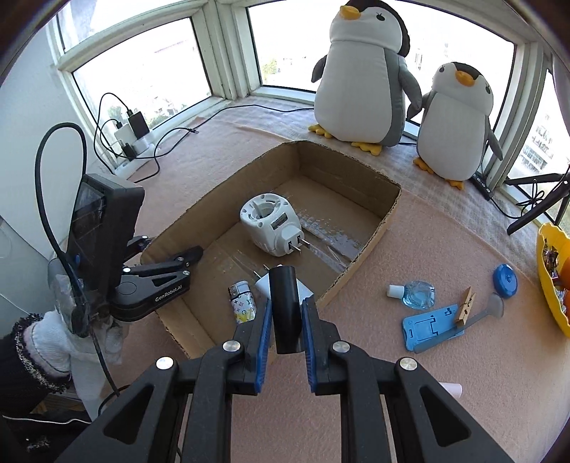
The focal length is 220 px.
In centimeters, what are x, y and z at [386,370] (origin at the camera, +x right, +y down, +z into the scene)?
(3.6, 4.5, 6.5)

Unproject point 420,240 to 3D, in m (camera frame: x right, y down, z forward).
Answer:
(0.173, -0.009, 0.246)

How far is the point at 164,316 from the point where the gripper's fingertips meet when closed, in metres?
0.120

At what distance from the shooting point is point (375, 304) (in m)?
0.213

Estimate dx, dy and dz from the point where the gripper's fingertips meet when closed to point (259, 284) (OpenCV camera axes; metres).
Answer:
(-0.027, -0.002, 0.078)

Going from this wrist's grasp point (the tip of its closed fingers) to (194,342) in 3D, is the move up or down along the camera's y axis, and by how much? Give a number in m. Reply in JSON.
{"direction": "down", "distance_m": 0.052}

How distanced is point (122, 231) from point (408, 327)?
26.9cm

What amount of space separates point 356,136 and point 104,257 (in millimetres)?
398

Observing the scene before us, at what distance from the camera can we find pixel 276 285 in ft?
0.400

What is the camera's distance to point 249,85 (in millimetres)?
533

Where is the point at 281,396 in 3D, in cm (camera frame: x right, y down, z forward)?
(-0.5, 14.3, 17.5)

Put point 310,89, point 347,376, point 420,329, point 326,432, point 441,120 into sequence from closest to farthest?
point 347,376 < point 326,432 < point 420,329 < point 441,120 < point 310,89

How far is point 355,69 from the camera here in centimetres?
25.2

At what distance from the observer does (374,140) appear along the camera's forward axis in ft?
1.098

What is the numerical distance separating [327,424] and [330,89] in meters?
0.470

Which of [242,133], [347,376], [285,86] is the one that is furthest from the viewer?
[285,86]

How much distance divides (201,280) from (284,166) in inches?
7.53

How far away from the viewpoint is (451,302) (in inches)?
7.79

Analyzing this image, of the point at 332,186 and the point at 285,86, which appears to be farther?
the point at 285,86

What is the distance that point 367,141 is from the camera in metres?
0.343

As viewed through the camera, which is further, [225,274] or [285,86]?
[285,86]

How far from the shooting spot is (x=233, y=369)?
6.8 centimetres

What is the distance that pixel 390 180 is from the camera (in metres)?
0.214

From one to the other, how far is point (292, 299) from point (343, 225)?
6.63 inches

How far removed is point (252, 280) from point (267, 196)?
0.095m

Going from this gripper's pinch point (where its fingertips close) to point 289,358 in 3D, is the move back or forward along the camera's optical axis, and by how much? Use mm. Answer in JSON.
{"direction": "forward", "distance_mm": 67}

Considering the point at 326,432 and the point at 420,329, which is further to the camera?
the point at 420,329
